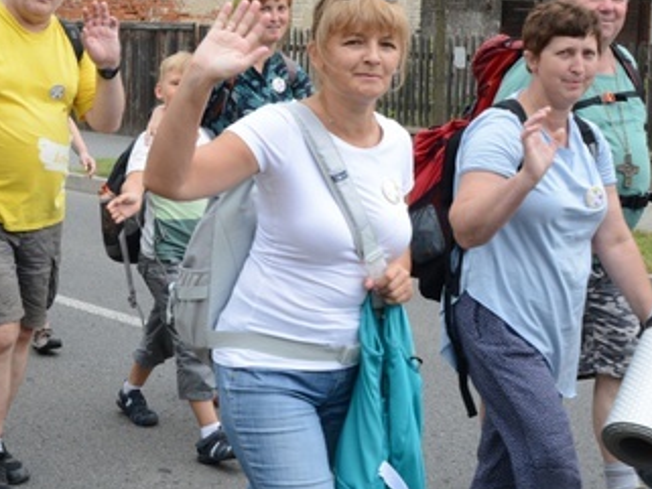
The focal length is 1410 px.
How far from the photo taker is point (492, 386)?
3839mm

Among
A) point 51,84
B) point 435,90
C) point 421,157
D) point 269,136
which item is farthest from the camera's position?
point 435,90

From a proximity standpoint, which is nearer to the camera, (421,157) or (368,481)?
(368,481)

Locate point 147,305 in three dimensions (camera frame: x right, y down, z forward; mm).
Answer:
(-1115, 380, 8758)

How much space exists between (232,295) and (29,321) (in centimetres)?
201

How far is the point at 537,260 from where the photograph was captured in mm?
3833

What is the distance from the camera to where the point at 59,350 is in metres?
7.28

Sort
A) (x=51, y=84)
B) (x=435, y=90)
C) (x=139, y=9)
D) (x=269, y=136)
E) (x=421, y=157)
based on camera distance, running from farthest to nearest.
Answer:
(x=139, y=9), (x=435, y=90), (x=51, y=84), (x=421, y=157), (x=269, y=136)

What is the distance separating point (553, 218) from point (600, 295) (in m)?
0.94

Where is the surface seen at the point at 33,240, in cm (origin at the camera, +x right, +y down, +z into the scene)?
(-104, -1, 498)

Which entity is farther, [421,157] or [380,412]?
[421,157]

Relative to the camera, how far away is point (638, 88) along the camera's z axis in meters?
4.72

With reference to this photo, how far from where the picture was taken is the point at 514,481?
396cm

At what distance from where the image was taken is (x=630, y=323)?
4.68 m

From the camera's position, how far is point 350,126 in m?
3.34

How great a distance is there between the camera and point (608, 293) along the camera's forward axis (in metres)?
4.70

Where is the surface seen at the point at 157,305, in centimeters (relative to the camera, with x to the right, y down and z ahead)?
(-70, 25, 584)

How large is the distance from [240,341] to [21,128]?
6.34 ft

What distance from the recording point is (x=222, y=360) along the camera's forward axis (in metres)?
3.25

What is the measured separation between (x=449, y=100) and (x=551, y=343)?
13380mm

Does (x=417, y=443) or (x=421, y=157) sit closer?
(x=417, y=443)

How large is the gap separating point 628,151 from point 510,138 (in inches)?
41.8

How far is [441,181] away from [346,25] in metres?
0.85
